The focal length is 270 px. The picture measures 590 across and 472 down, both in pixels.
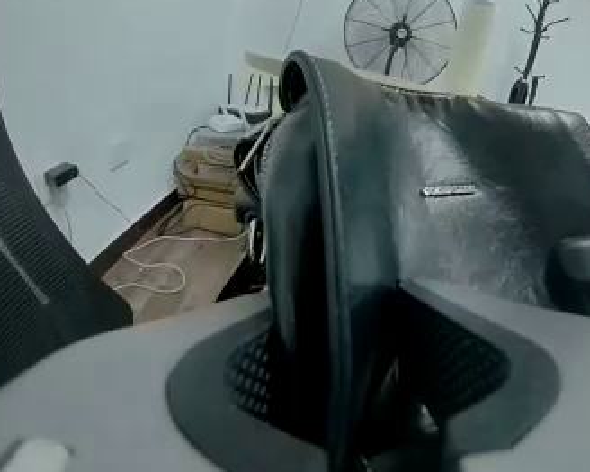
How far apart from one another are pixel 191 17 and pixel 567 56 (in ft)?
9.22

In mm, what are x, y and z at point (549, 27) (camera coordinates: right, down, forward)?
(2025, -1574, 1132)

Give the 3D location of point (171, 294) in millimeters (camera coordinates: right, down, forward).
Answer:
(-391, 195, 886)

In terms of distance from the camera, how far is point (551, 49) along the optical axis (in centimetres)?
122.3

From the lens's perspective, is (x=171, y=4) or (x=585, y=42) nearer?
(x=171, y=4)

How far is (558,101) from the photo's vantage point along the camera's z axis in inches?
56.57

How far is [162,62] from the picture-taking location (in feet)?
2.66

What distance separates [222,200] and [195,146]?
26.9 cm

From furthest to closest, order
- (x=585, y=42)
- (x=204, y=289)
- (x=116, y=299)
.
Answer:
(x=585, y=42)
(x=204, y=289)
(x=116, y=299)

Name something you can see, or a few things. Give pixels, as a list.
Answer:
- black bag [497,224]
- small metal plate [450,190]

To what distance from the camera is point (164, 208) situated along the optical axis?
112.5 centimetres

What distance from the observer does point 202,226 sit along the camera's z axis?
45.55 inches

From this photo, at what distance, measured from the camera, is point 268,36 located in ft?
4.53

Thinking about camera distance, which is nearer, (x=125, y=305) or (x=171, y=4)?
(x=125, y=305)

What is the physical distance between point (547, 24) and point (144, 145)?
2783mm

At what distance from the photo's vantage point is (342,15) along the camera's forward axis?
1.42m

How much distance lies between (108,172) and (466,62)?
972 mm

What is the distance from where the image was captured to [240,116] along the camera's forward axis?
1188 mm
